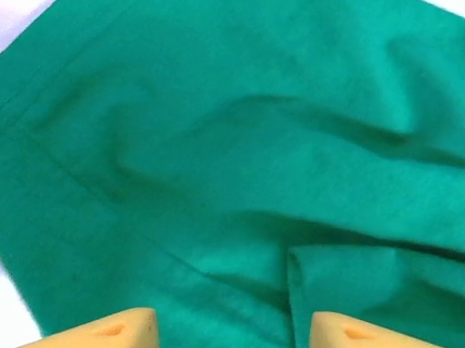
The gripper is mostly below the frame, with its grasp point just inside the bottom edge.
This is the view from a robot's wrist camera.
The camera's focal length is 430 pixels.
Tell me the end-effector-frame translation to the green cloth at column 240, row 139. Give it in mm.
Approximately 2 mm to the right, 16 mm up and 76 mm forward.
